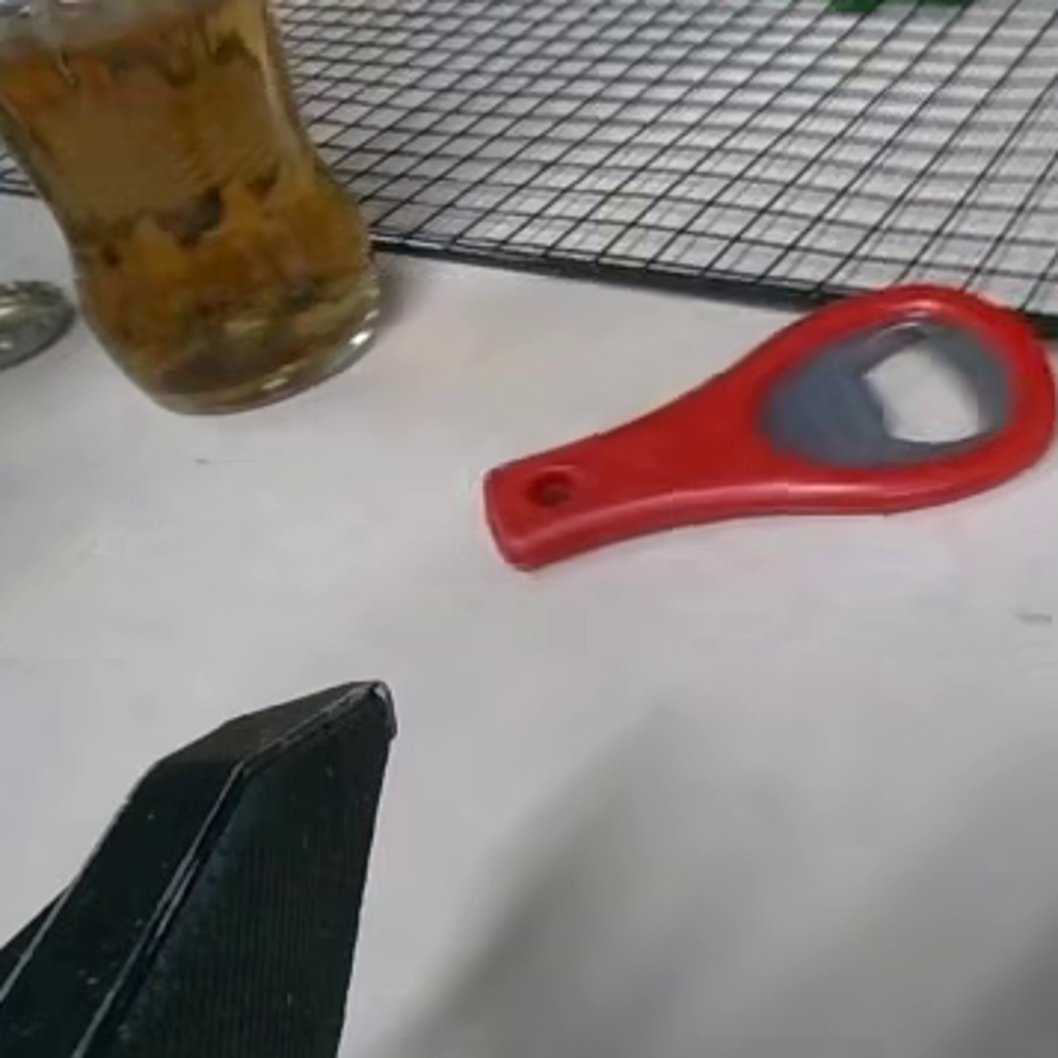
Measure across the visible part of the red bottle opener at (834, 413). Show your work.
True span ≈ 9.1 cm
Endpoints: (484, 491), (1051, 365)
Span in pixels = √((1051 − 484)² + (491 − 365)²) = 581 px
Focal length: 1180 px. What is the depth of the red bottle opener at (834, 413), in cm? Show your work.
Distance = focal length × true span / span in pixels = 1180 × 9.1 / 581 = 18.5 cm
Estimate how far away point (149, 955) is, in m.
0.062
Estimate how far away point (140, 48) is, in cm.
19.6
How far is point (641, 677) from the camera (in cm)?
16.4
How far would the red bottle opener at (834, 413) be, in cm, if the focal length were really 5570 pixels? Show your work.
Distance = focal length × true span / span in pixels = 5570 × 9.1 / 581 = 87.2 cm
